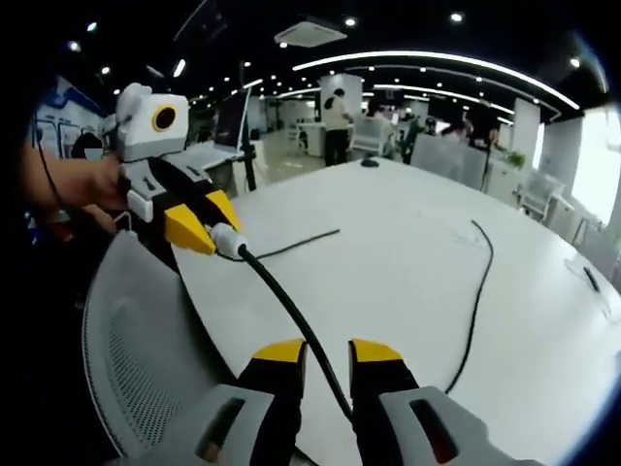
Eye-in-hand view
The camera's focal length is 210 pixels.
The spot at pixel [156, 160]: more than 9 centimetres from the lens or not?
yes
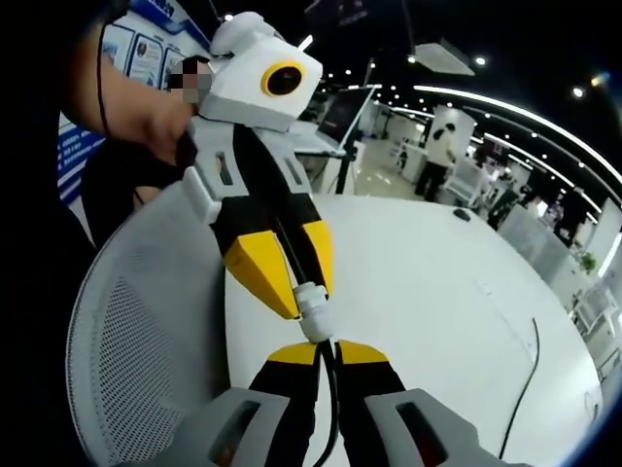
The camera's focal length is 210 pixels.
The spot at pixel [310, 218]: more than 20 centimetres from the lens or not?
no
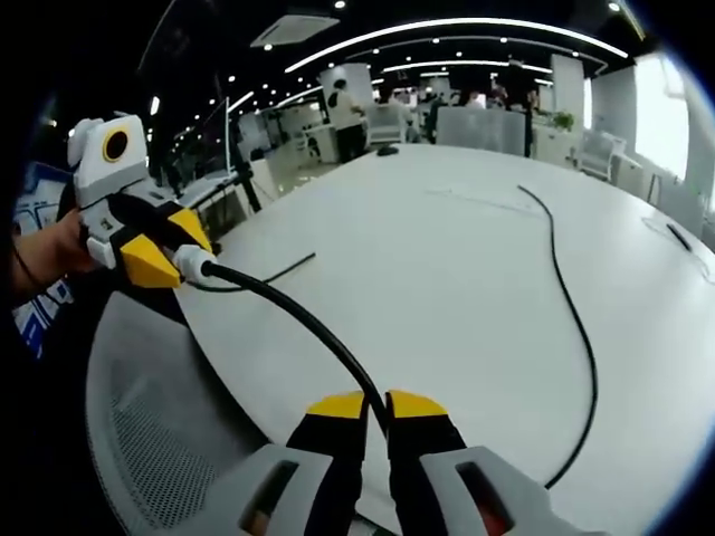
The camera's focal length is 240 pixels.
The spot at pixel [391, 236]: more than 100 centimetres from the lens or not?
no
